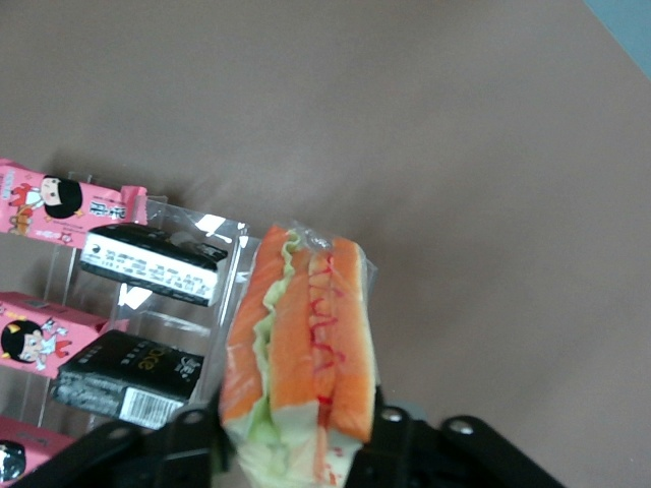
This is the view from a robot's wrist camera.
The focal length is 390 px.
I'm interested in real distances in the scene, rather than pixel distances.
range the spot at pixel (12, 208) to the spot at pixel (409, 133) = 13 in
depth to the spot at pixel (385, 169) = 14 in
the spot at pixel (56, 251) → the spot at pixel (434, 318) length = 14 in
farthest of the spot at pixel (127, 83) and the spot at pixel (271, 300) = the spot at pixel (127, 83)
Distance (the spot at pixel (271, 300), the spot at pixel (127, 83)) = 12 in
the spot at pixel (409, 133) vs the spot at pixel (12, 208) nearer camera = the spot at pixel (12, 208)
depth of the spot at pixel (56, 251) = 14 in
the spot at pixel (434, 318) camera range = 15 in
